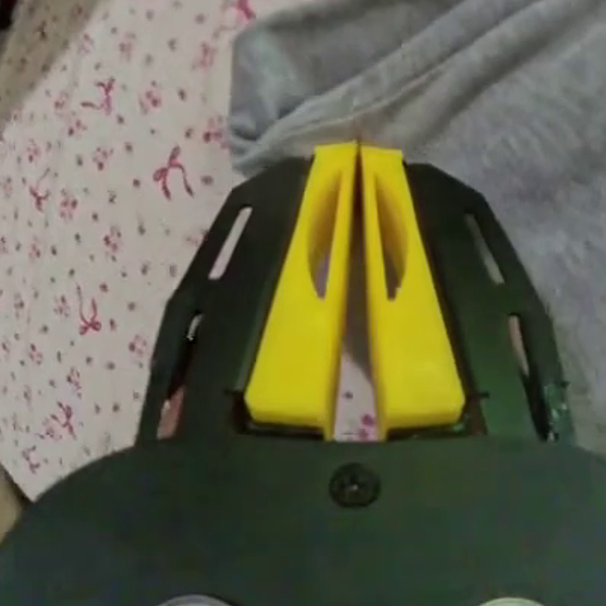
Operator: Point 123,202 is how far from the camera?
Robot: 32.7 cm
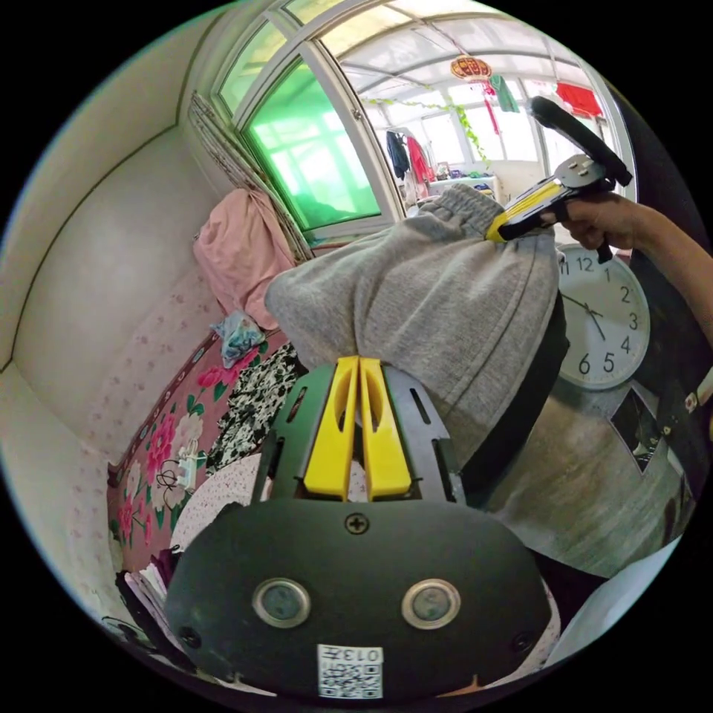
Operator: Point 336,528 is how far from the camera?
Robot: 4.5 cm
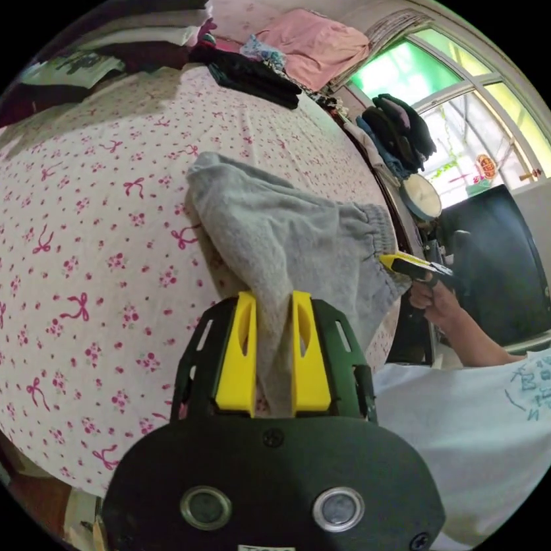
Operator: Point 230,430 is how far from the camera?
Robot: 4.3 cm
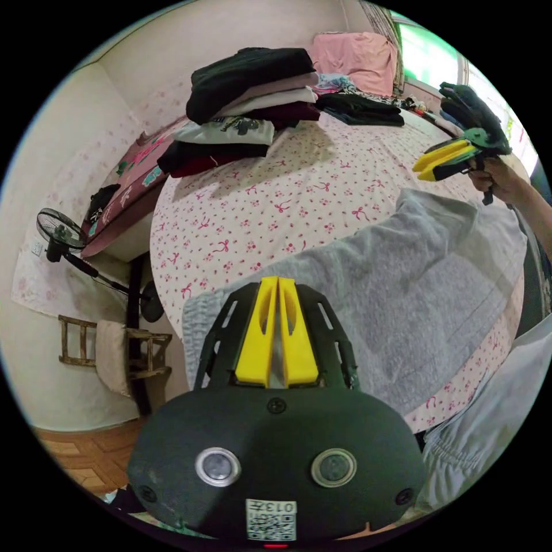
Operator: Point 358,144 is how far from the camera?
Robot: 41.7 cm
